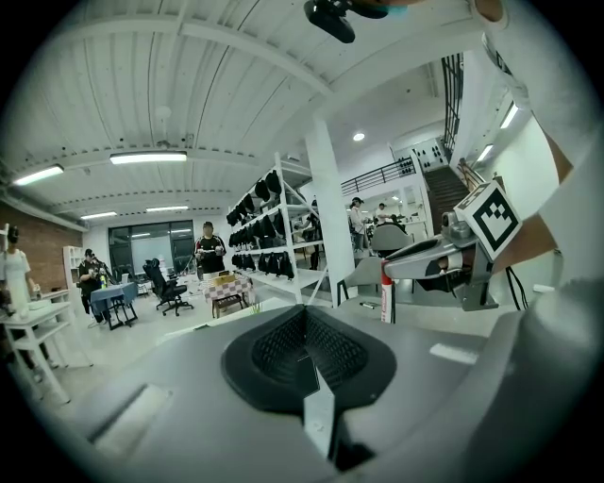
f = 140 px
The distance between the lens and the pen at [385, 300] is 0.2 m.
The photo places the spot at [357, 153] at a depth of 6.7 m.
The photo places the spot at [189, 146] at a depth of 1.7 m.
